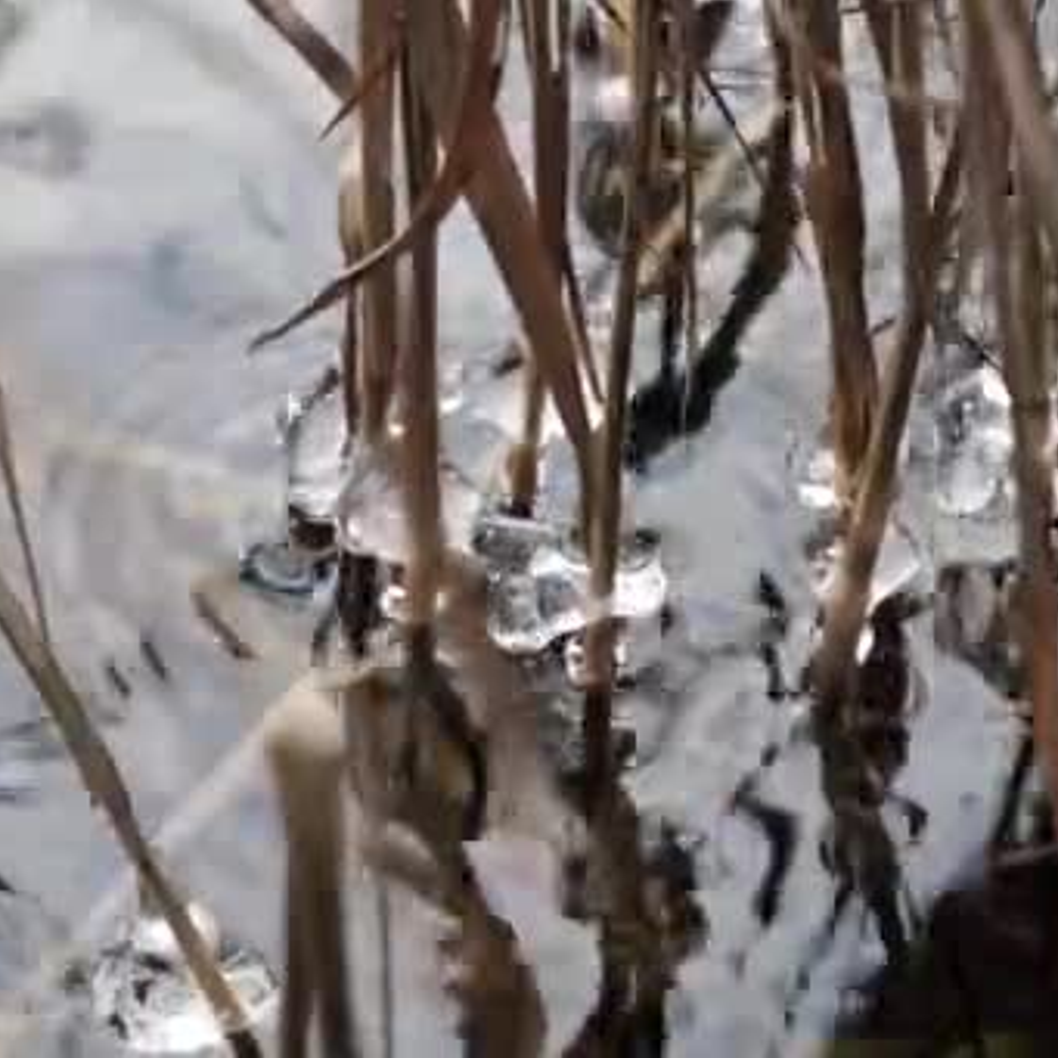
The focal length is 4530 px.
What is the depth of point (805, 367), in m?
1.105
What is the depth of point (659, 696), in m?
1.030
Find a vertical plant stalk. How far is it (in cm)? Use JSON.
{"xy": [885, 460], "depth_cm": 96.0}
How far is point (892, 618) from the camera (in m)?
1.039
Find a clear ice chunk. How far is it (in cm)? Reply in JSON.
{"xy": [560, 581], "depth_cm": 103.0}
